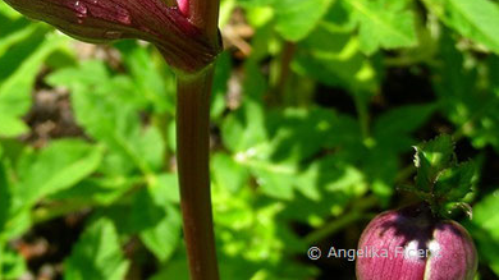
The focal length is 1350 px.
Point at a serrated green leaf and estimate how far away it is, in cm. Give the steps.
Position in the image: (106, 109)
Opposite edges: (76, 68), (151, 170)
Apparent size = sqrt((151 - 76)^2 + (170 - 68)^2) = 127 px
Actual size ≈ 6.7 cm
Depth = focal length * actual size / apparent size = 1350 * 6.7 / 127 = 71.2 cm
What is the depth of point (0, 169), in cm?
67.4
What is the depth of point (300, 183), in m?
0.677
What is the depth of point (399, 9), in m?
0.620
